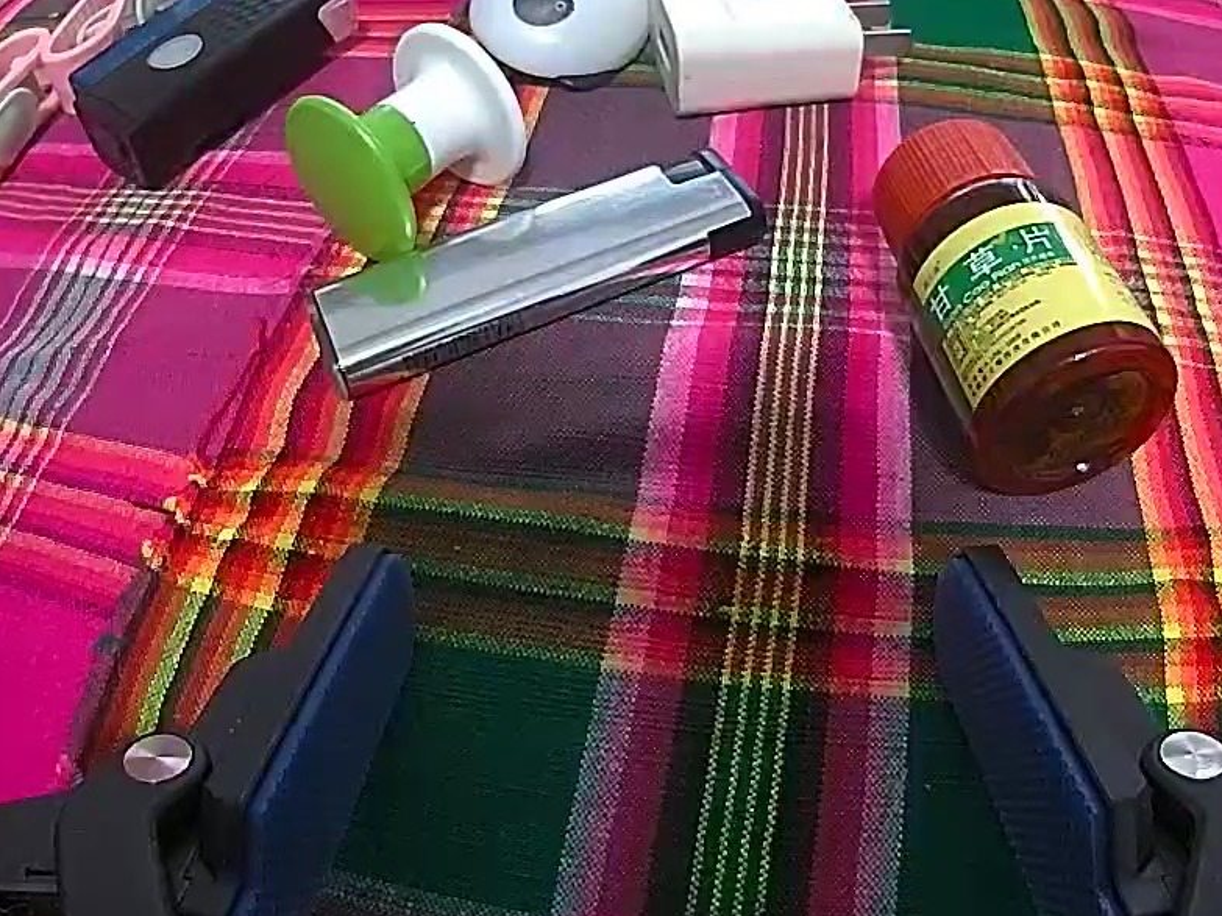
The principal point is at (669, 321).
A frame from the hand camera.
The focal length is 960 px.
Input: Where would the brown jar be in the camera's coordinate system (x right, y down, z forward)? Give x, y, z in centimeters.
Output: (4.8, 0.5, 11.3)
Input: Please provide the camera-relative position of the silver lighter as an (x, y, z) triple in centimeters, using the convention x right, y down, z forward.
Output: (-1.4, -1.1, 15.7)
